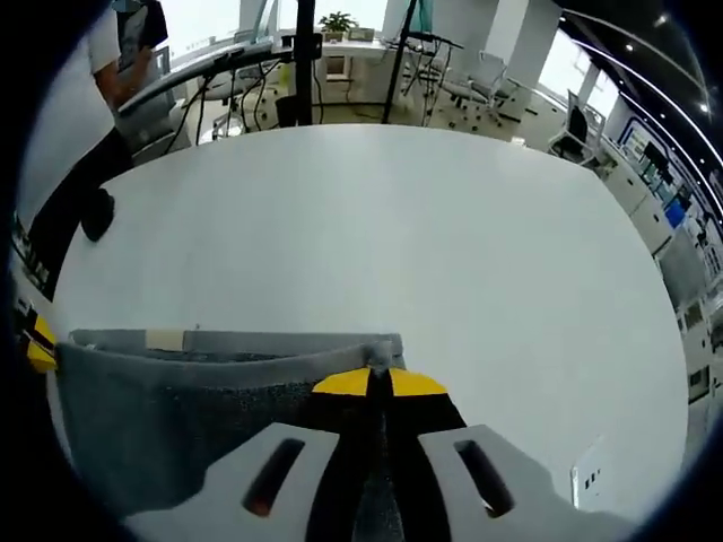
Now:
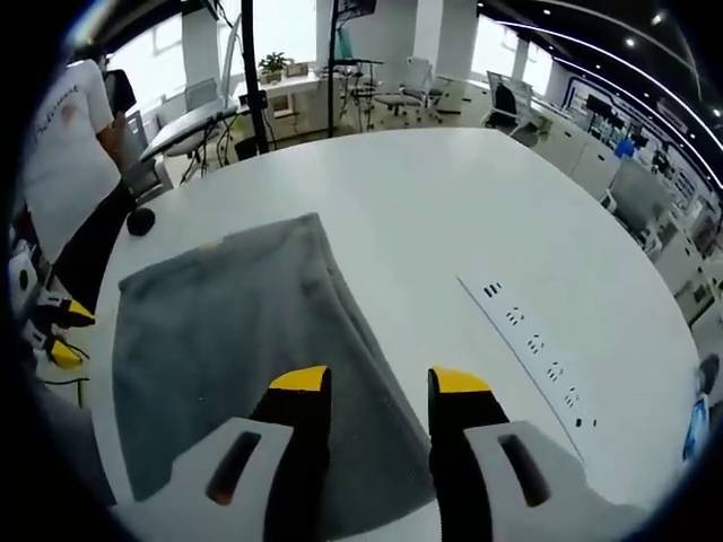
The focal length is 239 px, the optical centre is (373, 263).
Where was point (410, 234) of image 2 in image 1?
[546, 402]
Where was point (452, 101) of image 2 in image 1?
[515, 107]
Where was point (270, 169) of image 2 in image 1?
[305, 162]
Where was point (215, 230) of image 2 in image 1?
[175, 296]
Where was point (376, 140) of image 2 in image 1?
[483, 152]
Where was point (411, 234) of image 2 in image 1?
[547, 402]
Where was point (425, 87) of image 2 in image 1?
[494, 87]
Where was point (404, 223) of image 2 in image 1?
[543, 374]
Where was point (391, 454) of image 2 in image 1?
out of view
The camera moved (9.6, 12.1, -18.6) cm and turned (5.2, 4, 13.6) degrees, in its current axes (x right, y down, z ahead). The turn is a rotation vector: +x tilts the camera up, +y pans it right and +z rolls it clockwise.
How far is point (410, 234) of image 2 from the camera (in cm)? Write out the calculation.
Same point in image 1: (546, 402)
Lens distortion: too large to triangulate
Estimated depth ≈ 30.8 cm
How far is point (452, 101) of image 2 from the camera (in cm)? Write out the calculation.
Same point in image 1: (515, 107)
Lens distortion: too large to triangulate
Estimated depth ≈ 306.8 cm
